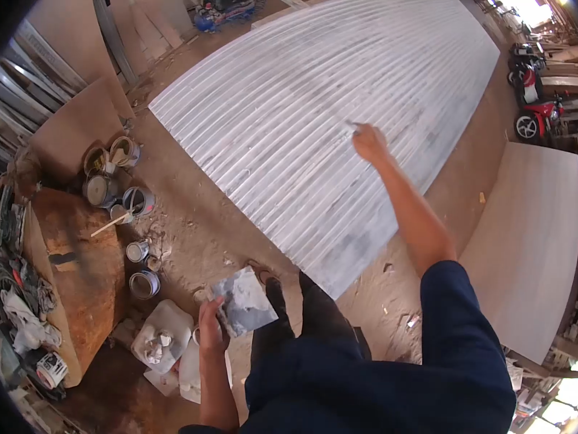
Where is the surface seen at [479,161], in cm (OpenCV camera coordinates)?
(205.7, -61.7, 169.6)

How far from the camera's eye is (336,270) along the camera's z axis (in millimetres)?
554

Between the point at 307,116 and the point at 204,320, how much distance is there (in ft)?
1.662

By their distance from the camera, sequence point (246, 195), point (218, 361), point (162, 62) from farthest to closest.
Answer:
point (162, 62) → point (246, 195) → point (218, 361)

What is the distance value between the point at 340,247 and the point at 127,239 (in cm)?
117.7

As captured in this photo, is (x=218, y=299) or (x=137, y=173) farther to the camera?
(x=137, y=173)

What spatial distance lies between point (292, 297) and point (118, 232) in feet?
3.845

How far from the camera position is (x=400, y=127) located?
0.574m

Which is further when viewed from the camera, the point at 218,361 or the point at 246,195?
the point at 246,195

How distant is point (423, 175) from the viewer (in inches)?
23.09

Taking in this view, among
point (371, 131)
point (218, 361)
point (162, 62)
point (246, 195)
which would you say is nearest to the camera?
point (218, 361)

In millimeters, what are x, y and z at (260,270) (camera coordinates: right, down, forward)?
(-165, 305, 1248)

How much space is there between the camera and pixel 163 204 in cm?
115.5

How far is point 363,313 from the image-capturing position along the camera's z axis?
1407mm

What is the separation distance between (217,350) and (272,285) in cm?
79.9

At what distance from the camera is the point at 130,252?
3.320 ft

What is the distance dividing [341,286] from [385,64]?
718 mm

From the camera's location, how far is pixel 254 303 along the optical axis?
14.58 inches

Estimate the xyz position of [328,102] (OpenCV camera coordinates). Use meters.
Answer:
(0.102, -0.305, 0.528)

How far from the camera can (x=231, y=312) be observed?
373 mm

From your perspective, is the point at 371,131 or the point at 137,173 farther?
the point at 137,173

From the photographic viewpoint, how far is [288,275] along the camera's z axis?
1414 mm

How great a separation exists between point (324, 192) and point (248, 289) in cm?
29.4
